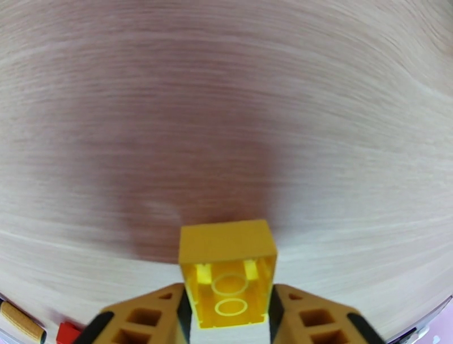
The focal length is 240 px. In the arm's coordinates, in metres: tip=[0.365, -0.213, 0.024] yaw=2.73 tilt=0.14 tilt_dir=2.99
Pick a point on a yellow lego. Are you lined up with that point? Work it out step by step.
Yellow lego: at (227, 259)
Going straight down, the gripper lands at: (233, 293)
Offset right in the image: about -0.004 m
Offset up in the image: about 0.028 m
Image right, in the arm's axes = (cos(yaw), sin(yaw)) = (cos(2.73), sin(2.73)) = (-0.916, 0.400)
Image up, in the arm's axes = (-sin(yaw), cos(yaw)) = (-0.400, -0.916)
Move = offset right * image right + offset up * image up = -0.004 * (-0.916, 0.400) + 0.028 * (-0.400, -0.916) = (-0.008, -0.027) m
Target = tip + move = (0.365, -0.213) + (-0.008, -0.027) = (0.357, -0.240) m
Distance to move = sqrt((-0.008)^2 + (-0.027)^2) = 0.028 m
Lined up (within 0.02 m)? 0.028 >= 0.02, so no
